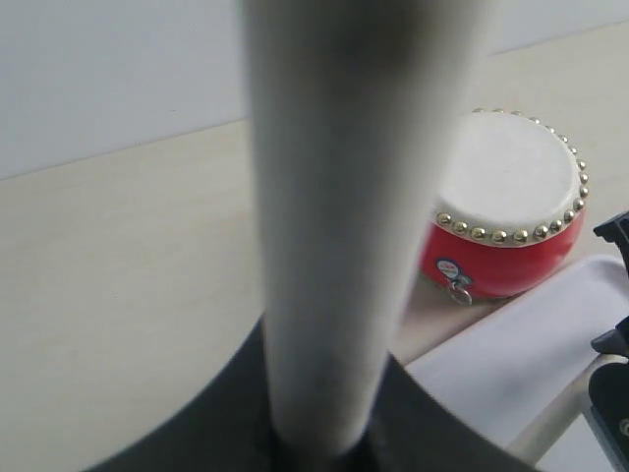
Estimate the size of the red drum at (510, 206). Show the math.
True size ≈ 14.5 cm
Opposite edges: (480, 297), (540, 122)
Size in the image = √((540 − 480)² + (297 − 122)²) = 185 px
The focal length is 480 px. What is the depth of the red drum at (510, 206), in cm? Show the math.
Depth = focal length × true size / size in the image = 480 × 14.5 / 185 = 37.6 cm
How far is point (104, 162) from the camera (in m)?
0.57
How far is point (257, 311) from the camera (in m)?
0.43
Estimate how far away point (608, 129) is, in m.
0.52
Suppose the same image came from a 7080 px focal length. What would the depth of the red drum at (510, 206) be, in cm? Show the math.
Depth = focal length × true size / size in the image = 7080 × 14.5 / 185 = 554.9 cm
